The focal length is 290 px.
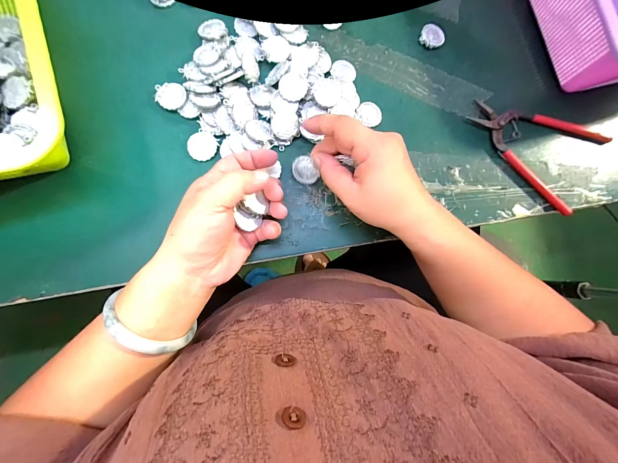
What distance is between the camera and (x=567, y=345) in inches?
8.29

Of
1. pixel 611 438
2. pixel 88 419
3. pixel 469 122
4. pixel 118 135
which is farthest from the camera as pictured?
pixel 469 122

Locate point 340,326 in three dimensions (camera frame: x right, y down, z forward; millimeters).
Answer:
(22, 67, 199)

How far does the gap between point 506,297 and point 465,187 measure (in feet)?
0.39

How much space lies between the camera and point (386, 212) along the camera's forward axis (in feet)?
0.76

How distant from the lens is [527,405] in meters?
0.14

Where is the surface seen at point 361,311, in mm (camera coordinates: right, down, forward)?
(40, 61, 218)

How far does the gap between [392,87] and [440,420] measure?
0.31 meters

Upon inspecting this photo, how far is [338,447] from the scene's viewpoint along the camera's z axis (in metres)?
0.14

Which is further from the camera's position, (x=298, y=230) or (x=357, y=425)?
(x=298, y=230)

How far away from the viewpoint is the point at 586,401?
15.1 cm

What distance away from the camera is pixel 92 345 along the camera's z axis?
202 mm

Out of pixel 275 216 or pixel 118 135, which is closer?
pixel 275 216

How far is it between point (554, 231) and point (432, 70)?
3.682ft

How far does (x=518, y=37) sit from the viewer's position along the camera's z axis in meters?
0.33

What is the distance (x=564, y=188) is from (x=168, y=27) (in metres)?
0.46

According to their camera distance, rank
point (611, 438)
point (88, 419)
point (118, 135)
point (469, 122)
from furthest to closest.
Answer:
1. point (469, 122)
2. point (118, 135)
3. point (88, 419)
4. point (611, 438)

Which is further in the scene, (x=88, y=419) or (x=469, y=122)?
(x=469, y=122)

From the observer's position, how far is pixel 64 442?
179mm

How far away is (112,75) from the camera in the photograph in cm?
28.6

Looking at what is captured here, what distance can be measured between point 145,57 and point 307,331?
0.31 metres

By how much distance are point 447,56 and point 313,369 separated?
0.35 meters

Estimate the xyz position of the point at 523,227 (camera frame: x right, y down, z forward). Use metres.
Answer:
(0.769, -0.015, 1.021)
